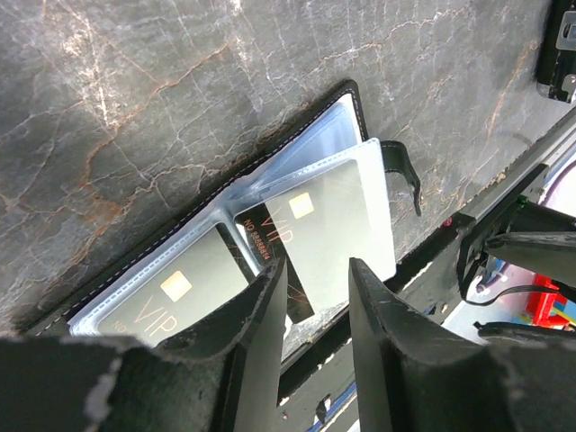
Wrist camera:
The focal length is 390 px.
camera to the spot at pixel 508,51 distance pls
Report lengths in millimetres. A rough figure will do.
273 mm
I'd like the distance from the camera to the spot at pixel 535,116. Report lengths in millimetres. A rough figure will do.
371 mm
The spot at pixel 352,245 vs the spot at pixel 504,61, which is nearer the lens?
the spot at pixel 352,245
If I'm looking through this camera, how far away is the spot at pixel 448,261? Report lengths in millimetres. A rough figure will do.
350 mm
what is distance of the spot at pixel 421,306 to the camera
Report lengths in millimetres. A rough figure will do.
348 mm
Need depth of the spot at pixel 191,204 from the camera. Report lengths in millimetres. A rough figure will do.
146 mm
